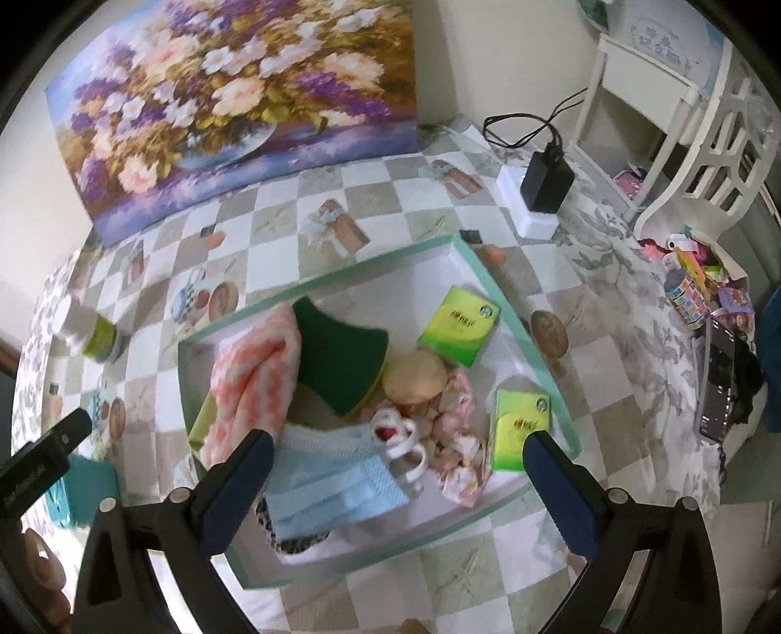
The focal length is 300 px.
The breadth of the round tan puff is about five centimetres.
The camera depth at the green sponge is twenty-two centimetres.
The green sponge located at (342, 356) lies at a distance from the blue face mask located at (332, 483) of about ten centimetres.
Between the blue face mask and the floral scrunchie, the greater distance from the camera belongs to the floral scrunchie.
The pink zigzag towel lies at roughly eighteen centimetres from the camera.
